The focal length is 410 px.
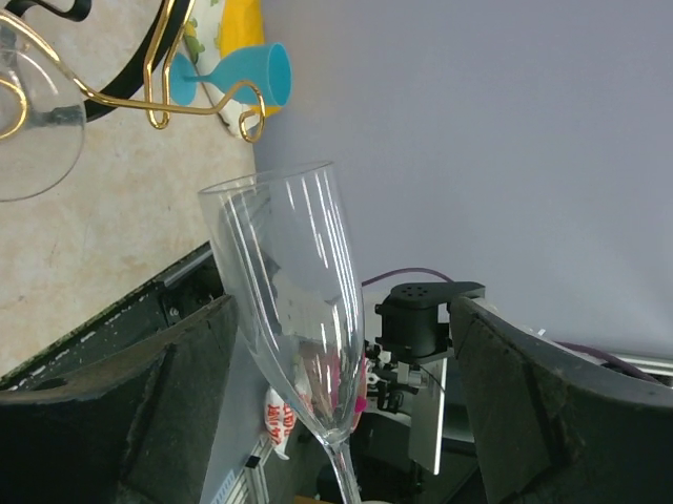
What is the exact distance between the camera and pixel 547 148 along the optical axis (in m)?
0.749

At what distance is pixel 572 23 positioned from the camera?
2.176ft

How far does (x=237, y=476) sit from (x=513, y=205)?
0.804m

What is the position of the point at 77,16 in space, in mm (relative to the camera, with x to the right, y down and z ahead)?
(-157, -141, 241)

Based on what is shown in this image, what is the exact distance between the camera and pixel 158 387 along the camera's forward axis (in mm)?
87

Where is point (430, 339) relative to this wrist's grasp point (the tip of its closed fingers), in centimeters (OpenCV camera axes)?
(11.2, 9.1, 37.2)

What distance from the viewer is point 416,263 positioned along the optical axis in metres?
0.916

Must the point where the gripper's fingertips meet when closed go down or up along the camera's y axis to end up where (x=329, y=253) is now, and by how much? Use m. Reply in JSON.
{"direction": "up", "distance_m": 0.019}

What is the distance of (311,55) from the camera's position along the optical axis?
80.1cm

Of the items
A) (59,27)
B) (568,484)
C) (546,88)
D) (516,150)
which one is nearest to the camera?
(568,484)

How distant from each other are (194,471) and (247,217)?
76mm

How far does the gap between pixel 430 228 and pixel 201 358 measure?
80.0 centimetres

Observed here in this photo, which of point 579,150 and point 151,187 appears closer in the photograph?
point 151,187

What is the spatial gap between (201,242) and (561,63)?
26.99 inches

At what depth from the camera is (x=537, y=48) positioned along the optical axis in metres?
0.691

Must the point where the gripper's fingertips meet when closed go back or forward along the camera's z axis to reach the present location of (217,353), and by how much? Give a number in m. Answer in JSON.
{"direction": "back", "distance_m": 0.024}

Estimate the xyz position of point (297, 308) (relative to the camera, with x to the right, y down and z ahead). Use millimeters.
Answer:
(-16, 20, 149)

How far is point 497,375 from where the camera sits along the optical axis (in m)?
0.102

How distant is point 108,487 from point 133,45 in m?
0.596

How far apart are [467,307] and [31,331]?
48.0 cm

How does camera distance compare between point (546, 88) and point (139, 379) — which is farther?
point (546, 88)

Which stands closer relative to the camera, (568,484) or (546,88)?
(568,484)

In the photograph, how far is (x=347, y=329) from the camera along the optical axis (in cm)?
15.7

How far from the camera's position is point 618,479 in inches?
2.40

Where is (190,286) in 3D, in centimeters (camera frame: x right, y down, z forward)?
(-24.6, 5.5, 66.8)

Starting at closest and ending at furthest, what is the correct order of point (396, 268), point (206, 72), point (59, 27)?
point (59, 27) → point (206, 72) → point (396, 268)

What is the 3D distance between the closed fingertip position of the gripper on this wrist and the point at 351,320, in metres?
0.011
